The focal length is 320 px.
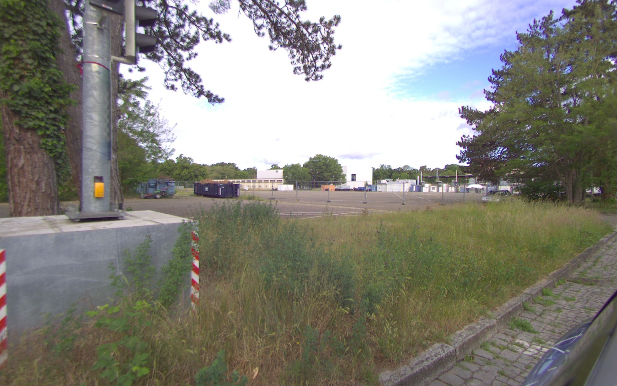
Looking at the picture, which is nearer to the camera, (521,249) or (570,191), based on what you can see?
(521,249)

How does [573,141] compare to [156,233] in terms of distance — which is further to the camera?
[573,141]

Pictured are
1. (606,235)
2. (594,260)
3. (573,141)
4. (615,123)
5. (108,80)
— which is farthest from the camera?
(573,141)

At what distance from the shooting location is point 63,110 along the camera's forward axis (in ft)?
20.1

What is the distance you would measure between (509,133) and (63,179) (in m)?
32.0

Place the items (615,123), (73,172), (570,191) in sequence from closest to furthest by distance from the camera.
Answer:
(73,172)
(615,123)
(570,191)

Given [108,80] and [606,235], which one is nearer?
[108,80]

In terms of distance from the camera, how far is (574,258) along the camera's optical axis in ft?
23.0

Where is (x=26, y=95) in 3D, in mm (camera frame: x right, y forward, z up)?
(-4139, 4755, 1349)

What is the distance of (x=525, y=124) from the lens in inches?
1076

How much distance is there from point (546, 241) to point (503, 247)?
6.36ft

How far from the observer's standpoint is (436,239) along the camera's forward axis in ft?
23.6

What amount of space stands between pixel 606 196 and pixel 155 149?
35987 millimetres

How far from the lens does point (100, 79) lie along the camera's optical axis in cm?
295

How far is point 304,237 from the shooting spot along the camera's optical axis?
6868 mm

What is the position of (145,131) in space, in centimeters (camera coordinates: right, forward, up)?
(-1285, 2572, 448)

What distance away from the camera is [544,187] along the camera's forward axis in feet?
85.7

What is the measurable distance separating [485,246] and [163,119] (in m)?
28.0

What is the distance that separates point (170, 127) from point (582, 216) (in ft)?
92.4

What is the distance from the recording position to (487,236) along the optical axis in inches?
324

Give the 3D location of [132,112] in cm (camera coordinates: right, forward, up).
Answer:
(-1396, 2592, 602)

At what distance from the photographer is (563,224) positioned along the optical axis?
9022 mm

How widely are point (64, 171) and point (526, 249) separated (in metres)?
8.75
